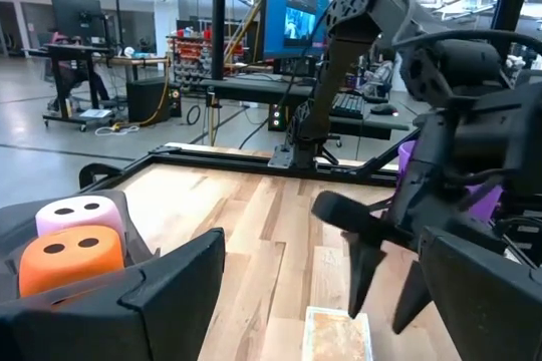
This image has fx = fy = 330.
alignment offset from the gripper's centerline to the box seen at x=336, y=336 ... Right: 3.4 cm and down: 21.5 cm
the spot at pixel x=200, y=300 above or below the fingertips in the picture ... Below
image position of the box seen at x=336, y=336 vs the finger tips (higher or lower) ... Lower
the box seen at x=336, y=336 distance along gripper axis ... 17.2 cm
